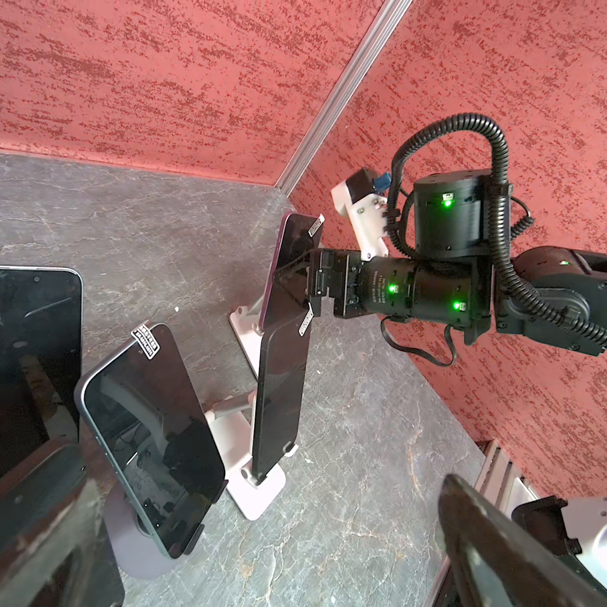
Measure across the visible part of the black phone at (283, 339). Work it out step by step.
True size ≈ 27.4 cm
Edge pixels: (266, 474), (300, 214)
Size in the image = √((300 - 266)² + (474 - 214)²) = 262 px
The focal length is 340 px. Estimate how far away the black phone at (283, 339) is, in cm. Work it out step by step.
Depth = focal length × true size / size in the image = 340 × 27.4 / 262 = 35.6 cm
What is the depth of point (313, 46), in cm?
66.0
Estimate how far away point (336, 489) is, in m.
0.421
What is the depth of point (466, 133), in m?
0.645
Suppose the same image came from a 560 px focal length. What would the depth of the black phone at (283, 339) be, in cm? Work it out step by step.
Depth = focal length × true size / size in the image = 560 × 27.4 / 262 = 58.6 cm
